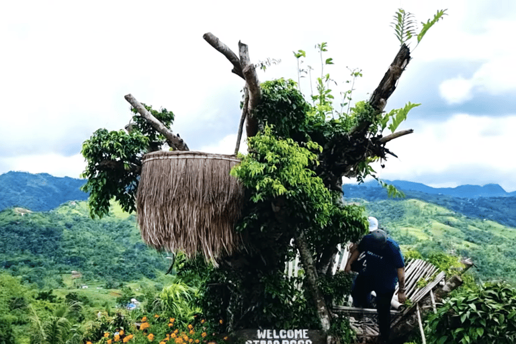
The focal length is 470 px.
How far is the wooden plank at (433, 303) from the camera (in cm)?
606.2
